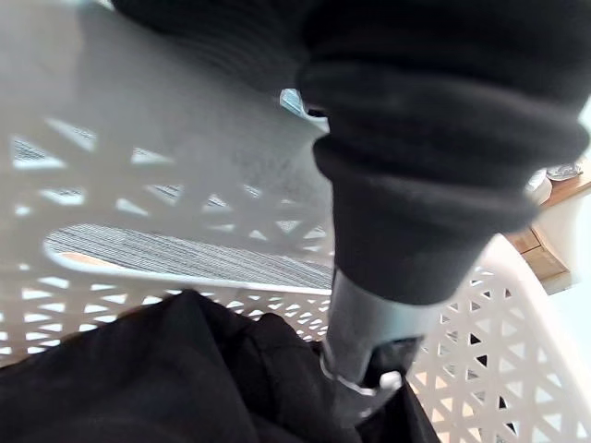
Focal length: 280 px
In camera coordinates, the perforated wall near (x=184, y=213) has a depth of 7.6 cm.
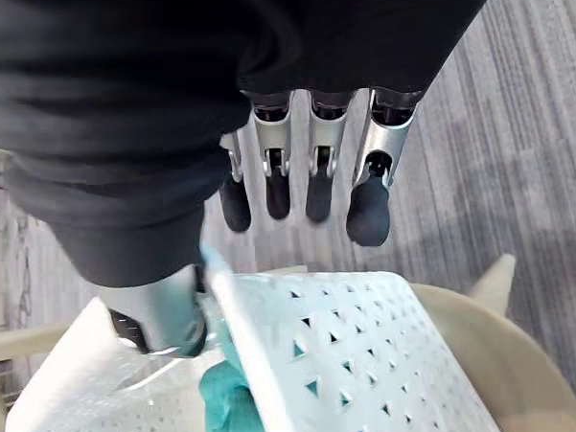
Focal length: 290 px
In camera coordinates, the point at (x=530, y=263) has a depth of 47.3 cm.
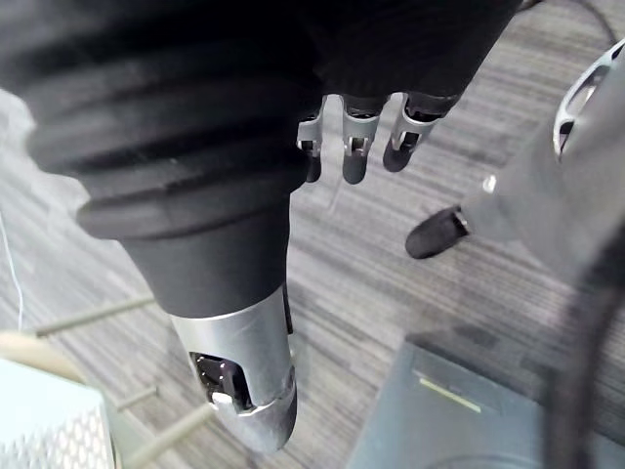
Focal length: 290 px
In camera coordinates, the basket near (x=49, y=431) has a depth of 33.0 cm.
